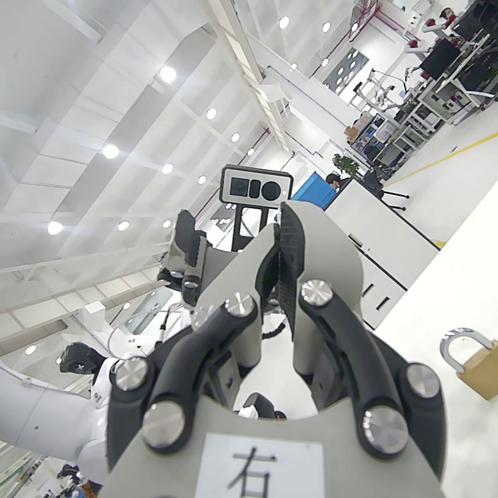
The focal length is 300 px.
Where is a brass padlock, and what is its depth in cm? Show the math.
Pixel: (494, 367)
Edge pixels: (462, 381), (494, 340)
Size in pixels = √((494 − 462)² + (381 − 340)²) = 52 px
Actual size ≈ 4.3 cm
Depth = focal length × actual size / size in pixels = 300 × 4.3 / 52 = 24.8 cm
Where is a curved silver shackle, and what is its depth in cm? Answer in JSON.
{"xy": [458, 332], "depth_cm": 24.5}
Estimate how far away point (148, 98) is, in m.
4.542
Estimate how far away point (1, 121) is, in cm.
311.2
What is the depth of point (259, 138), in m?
7.446
